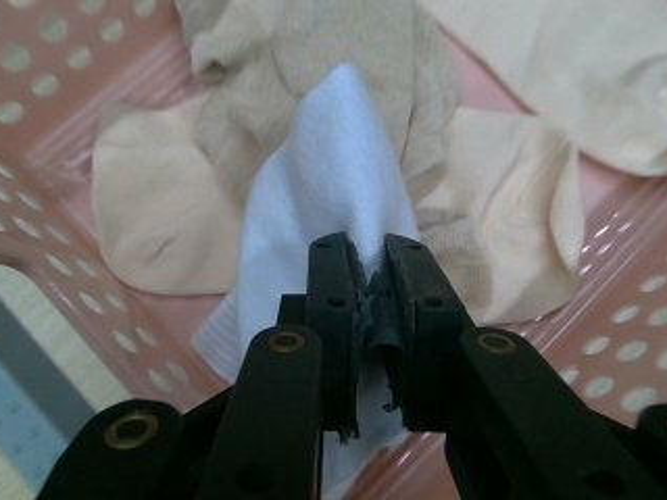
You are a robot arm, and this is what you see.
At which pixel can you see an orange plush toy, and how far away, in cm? The camera can't see the orange plush toy from here.
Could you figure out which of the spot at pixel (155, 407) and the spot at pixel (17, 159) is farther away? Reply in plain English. Of the spot at pixel (155, 407) and the spot at pixel (17, 159), the more remote from the camera is the spot at pixel (17, 159).
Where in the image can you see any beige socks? (157, 209)
